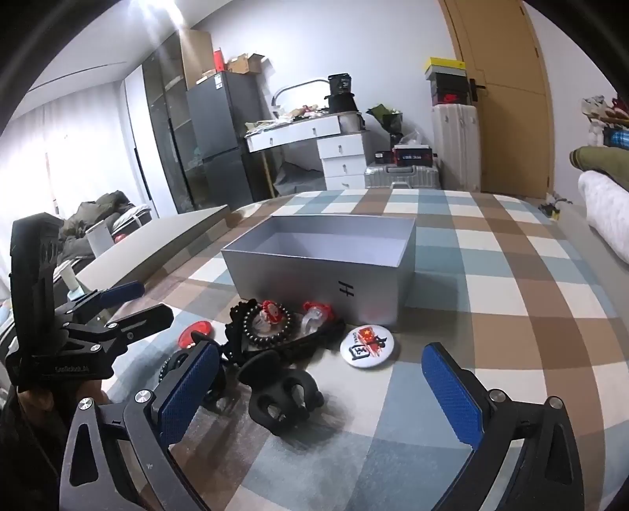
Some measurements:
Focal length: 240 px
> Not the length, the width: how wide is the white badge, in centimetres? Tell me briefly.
Somewhere near 4 centimetres.
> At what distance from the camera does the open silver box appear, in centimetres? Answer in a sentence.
Its depth is about 20 centimetres.
